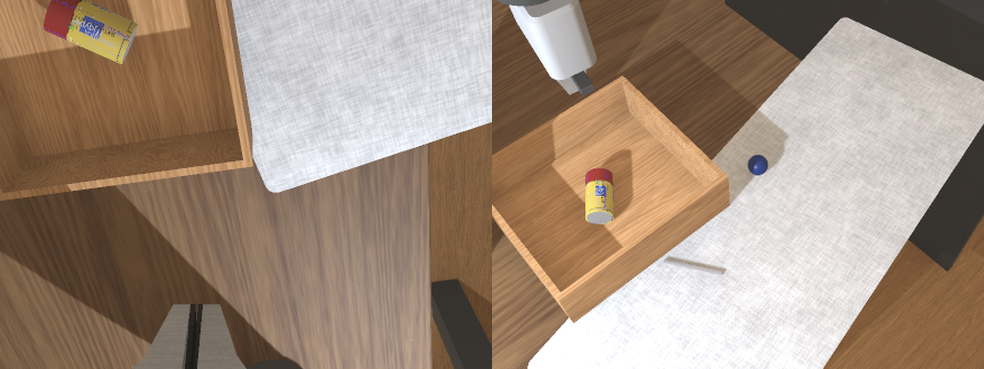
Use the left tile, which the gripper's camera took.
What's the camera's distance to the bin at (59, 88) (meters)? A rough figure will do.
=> 0.45 m
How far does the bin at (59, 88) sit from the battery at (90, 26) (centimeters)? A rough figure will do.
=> 8 cm
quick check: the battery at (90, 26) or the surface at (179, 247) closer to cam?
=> the battery at (90, 26)
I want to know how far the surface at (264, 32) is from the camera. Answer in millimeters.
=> 427 mm
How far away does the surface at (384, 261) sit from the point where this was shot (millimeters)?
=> 540 mm
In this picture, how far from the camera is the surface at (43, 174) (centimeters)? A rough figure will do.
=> 44 cm
